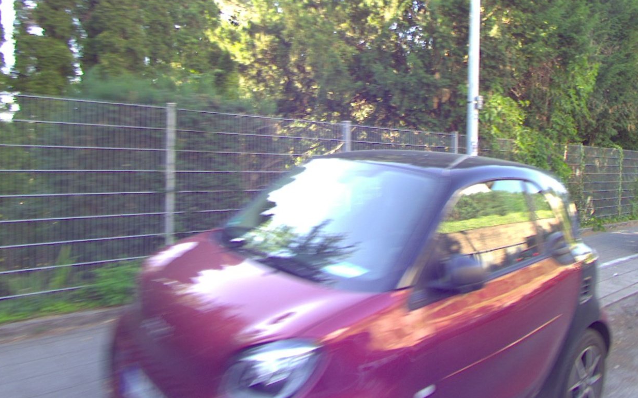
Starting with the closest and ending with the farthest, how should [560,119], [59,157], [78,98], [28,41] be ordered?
[59,157] → [78,98] → [28,41] → [560,119]

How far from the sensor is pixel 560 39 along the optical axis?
9939 millimetres

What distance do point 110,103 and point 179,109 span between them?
76cm

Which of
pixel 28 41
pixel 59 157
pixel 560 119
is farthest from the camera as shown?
pixel 560 119

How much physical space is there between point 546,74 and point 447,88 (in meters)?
3.77

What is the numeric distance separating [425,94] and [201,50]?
15.3ft

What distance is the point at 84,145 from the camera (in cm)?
450

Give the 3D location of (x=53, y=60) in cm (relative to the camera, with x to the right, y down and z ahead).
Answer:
(-428, -215, 802)

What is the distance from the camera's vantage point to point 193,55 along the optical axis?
34.2 ft

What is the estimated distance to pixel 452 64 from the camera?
8595 mm

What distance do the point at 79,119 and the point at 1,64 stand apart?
4.02 m

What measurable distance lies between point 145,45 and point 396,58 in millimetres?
4803

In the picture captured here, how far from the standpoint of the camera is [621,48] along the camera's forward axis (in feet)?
40.0

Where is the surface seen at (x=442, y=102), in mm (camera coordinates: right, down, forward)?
(2109, -1593, 8775)

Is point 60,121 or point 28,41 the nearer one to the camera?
point 60,121

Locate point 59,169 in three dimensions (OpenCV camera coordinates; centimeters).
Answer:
(-237, -26, 463)

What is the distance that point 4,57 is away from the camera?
26.2ft

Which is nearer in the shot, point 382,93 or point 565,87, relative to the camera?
point 382,93

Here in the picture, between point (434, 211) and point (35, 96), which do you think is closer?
point (434, 211)

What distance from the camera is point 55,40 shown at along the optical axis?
26.6 ft

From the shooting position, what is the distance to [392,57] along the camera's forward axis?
1051cm

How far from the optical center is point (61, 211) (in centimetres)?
473

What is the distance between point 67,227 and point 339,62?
5.17 metres
